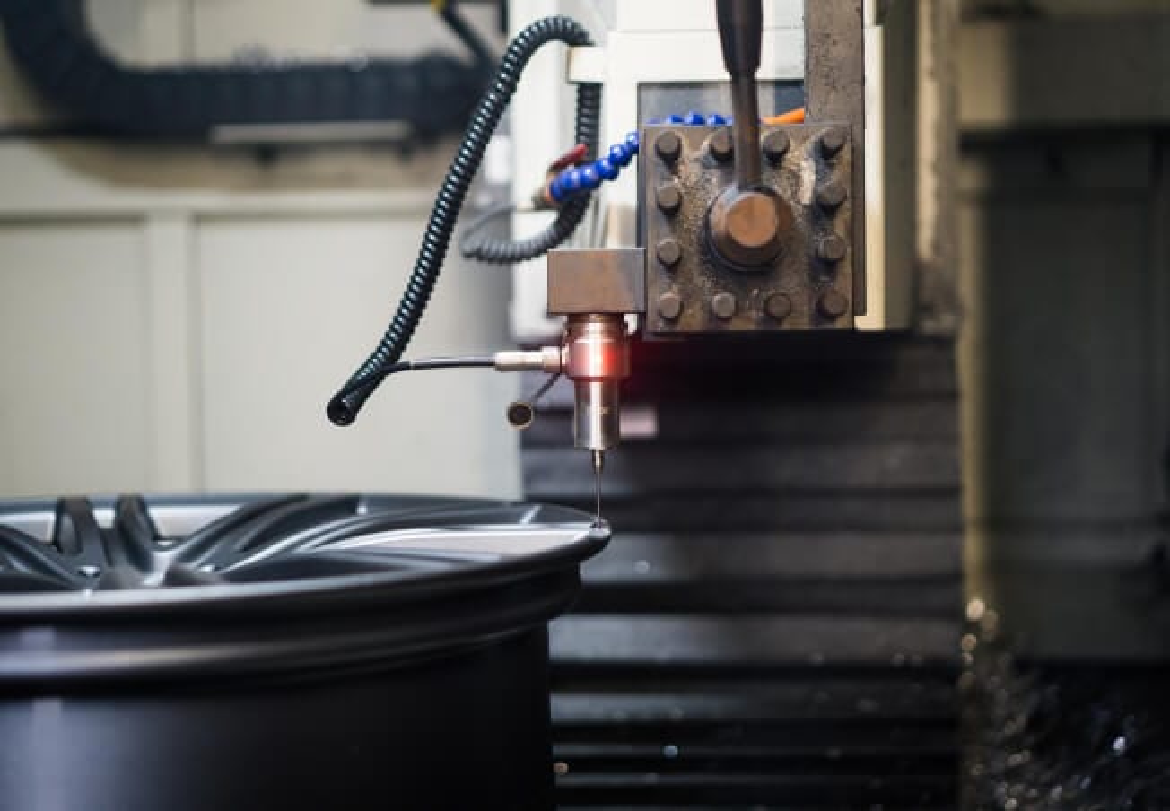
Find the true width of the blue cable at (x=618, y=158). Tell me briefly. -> About 0.013 meters across.
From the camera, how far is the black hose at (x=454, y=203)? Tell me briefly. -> Roughly 1.080 meters.
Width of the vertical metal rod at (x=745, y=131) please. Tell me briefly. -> I'd put it at 0.012 meters.
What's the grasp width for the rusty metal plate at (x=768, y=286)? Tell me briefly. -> The rusty metal plate at (x=768, y=286): about 0.104 meters.
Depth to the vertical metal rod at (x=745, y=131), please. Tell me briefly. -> I'd estimate 0.918 meters.
